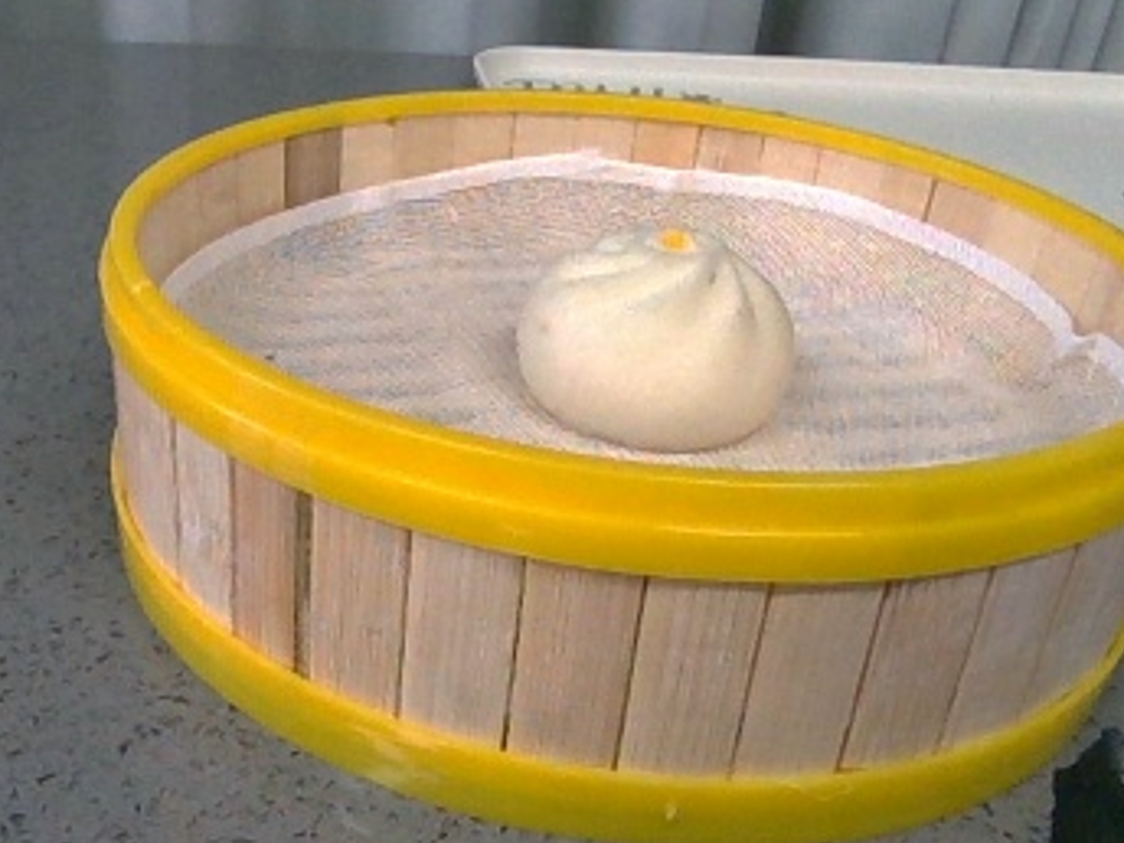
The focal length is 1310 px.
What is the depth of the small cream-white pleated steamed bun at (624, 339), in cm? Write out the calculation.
Physical span ≈ 5.5 cm
Edges: (517, 339), (792, 339)
Span in the image = 792 - 517 = 275 px
Distance from the camera = focal length · physical span / span in the image = 1310 · 5.5 / 275 = 26.2 cm
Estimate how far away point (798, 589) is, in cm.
18.4
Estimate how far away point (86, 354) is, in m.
0.362
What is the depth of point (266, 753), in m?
0.225
